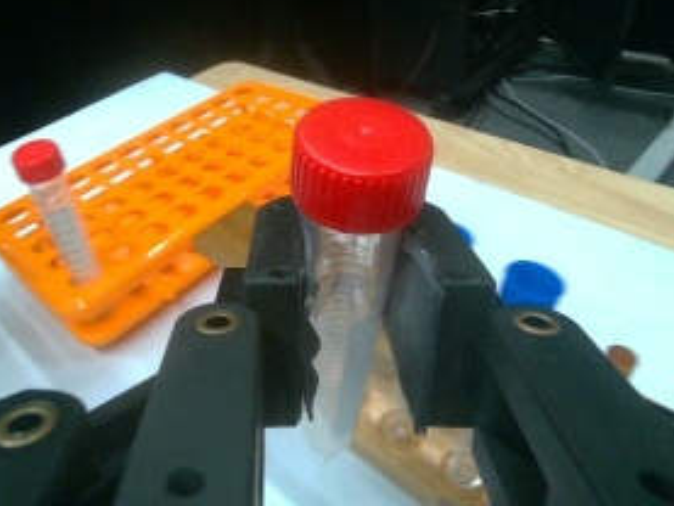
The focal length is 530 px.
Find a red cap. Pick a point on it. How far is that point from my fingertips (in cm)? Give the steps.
Where the fingertips would meet: at (335, 244), depth ≈ 11.2 cm
Red cap: at (363, 147), depth ≈ 6.7 cm
Ahead = object depth − fingertip depth = 6.7 − 11.2 = -4.5 cm
Right of the fingertips ≈ 0.0 cm
Down from the fingertips ≈ -1.5 cm
Distance = √(ahead² + right² + down²) = √((-4.5)² + 0.0² + (-1.5)²) = 4.7 cm
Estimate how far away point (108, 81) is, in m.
1.247
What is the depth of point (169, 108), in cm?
54.1
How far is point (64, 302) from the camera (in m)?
0.268
